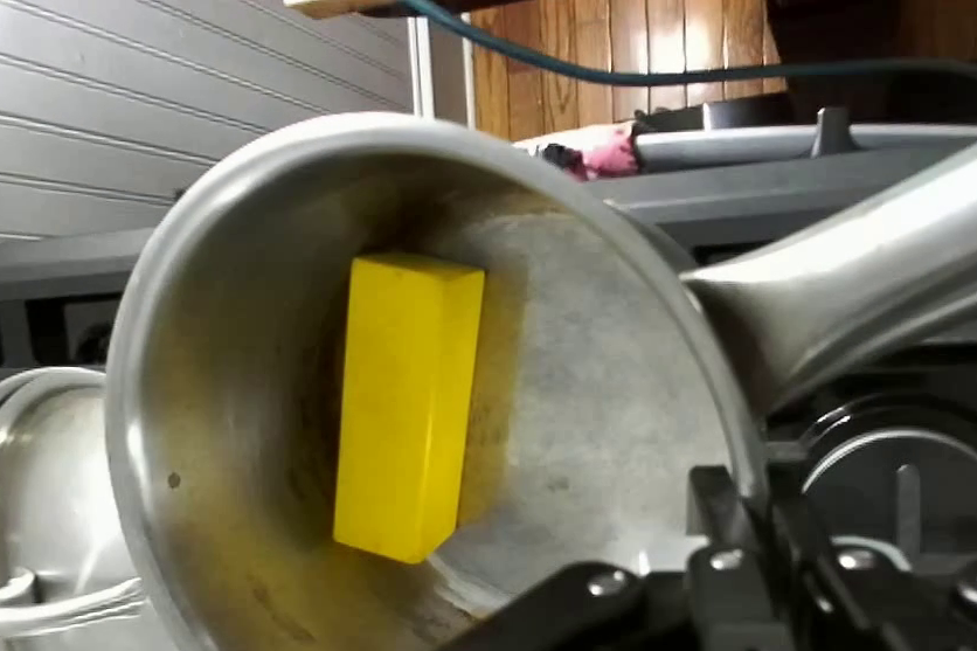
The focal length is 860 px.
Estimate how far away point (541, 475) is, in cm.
23.1
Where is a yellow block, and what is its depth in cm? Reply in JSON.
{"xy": [402, 409], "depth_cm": 21.8}
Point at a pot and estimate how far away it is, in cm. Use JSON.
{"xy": [596, 362], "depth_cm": 21.6}
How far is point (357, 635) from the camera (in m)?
0.231
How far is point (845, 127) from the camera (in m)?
0.448
